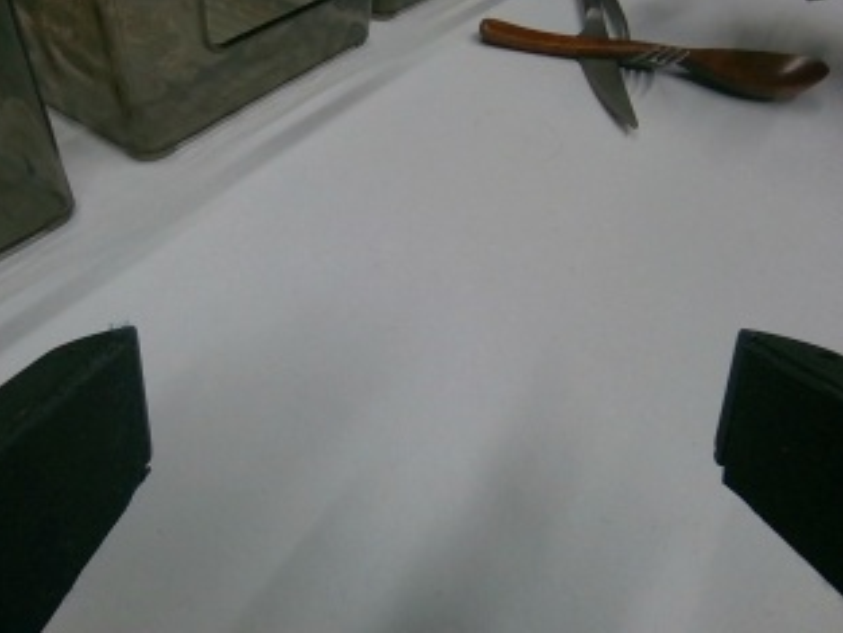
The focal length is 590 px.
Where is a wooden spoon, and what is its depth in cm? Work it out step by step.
Pixel: (755, 74)
Endpoints: (486, 43), (818, 82)
Apparent span = sqrt((818 - 486)**2 + (82 - 43)**2) = 334 px
Physical span ~ 17.2 cm
Distance from the camera = focal length * physical span / apparent span = 590 * 17.2 / 334 = 30.4 cm
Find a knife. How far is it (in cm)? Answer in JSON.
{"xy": [604, 74], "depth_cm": 30.3}
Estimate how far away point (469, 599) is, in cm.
13.0
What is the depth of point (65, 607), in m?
0.120
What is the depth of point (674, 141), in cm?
27.2
